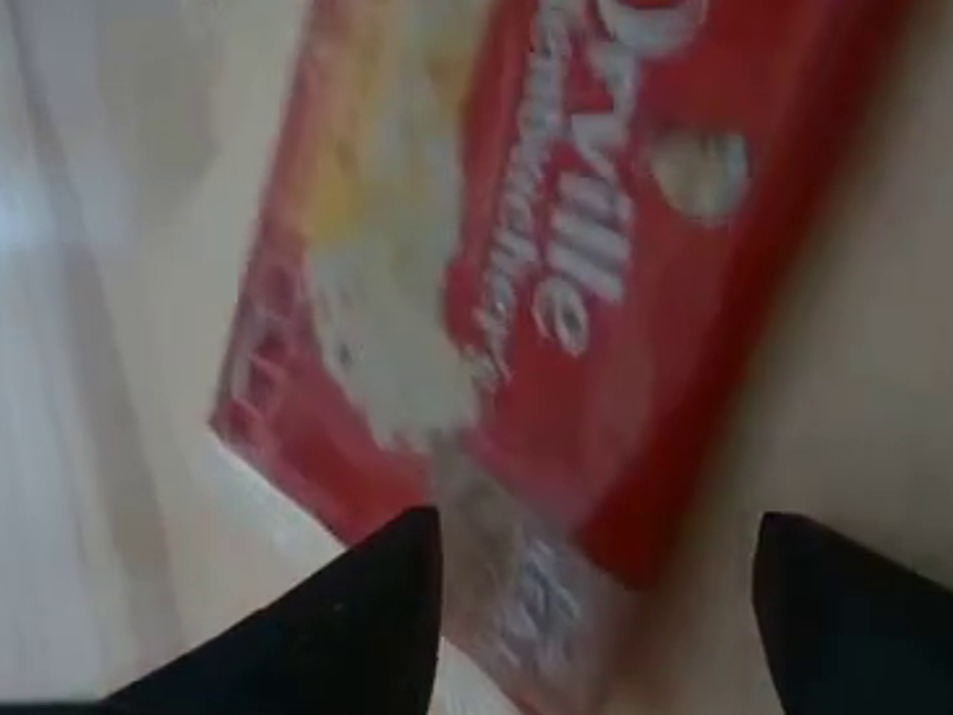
> wrist cam: the red popcorn bag seen at (578,87) above or below the jaws' center line, how far
up 5.7 cm
> If I wanted my jaws lined up with the red popcorn bag seen at (578,87), how far would I slide sideways?
left 0.5 cm
> How deep is the red popcorn bag seen at (578,87) relative to the fingertips, in the gripper's pointing direction?
2.6 cm
